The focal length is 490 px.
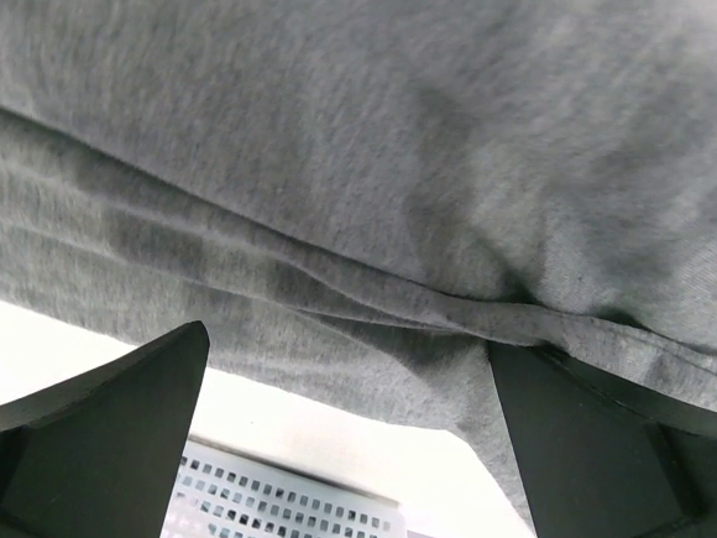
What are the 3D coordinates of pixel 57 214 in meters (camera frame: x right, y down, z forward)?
(-0.081, -0.015, 0.129)

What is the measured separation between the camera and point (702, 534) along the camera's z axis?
0.205 feet

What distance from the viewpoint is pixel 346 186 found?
108mm

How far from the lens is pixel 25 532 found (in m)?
0.068

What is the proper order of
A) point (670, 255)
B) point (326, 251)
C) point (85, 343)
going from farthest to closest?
point (85, 343)
point (326, 251)
point (670, 255)

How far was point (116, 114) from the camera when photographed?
0.343ft

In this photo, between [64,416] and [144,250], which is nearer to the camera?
[64,416]

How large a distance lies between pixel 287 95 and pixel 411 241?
0.043 m

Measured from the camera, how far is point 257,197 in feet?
0.375

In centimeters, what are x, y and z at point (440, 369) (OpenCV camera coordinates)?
(2.4, 3.0, 14.5)

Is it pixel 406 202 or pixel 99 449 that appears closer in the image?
pixel 99 449

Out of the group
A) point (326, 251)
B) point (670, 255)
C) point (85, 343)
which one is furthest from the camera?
point (85, 343)

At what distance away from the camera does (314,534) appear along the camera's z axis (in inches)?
14.98

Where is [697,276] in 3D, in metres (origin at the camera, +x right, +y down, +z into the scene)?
(0.072, 0.002, 0.103)

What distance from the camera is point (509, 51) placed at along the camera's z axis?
0.269 ft

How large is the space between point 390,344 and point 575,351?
1.99 inches

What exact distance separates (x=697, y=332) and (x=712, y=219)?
32 millimetres

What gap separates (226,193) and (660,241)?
9.6 centimetres

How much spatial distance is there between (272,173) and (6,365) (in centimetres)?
37.8

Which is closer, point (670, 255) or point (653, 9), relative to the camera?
point (653, 9)

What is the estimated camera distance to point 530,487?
0.384 feet

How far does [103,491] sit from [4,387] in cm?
45.9

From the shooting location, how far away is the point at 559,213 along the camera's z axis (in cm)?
10.5
